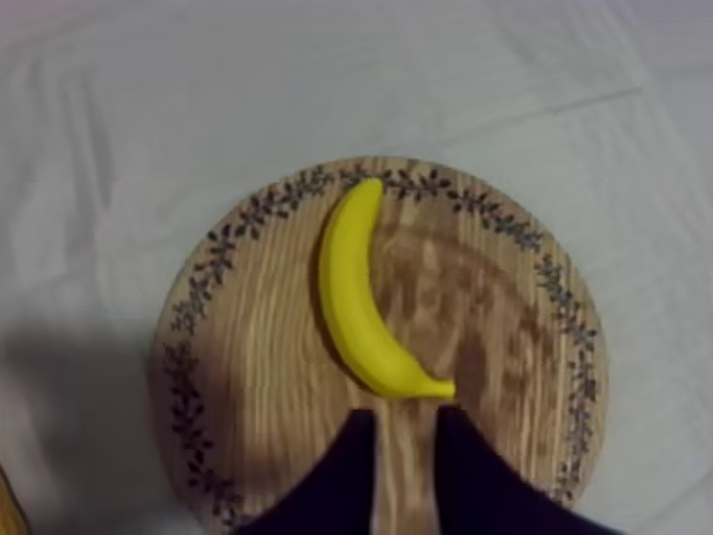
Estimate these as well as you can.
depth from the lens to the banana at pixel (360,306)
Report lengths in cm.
Approximately 36 centimeters.

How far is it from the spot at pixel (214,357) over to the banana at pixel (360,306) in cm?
Approximately 10 centimeters.

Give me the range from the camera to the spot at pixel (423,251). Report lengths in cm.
Approximately 40 centimeters.

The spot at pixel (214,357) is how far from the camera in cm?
Approximately 36 centimeters.

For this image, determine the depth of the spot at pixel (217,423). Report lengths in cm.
Approximately 35 centimeters.

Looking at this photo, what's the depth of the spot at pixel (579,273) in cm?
Approximately 41 centimeters.

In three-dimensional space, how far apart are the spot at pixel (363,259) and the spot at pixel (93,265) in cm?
Approximately 20 centimeters.

